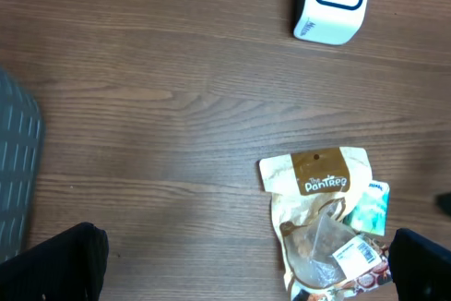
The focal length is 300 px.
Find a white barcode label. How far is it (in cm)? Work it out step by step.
Position in the image: (357, 258)
Endpoints: (341, 267), (371, 247)
Apparent size = √((371 − 341)² + (267 − 247)²) = 36 px
True size ≈ 4.6 cm
Depth = focal length × true size ÷ apparent size = 300 × 4.6 ÷ 36 = 38.3 cm
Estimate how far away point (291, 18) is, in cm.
46.8
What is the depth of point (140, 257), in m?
0.38
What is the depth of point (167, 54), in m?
0.42
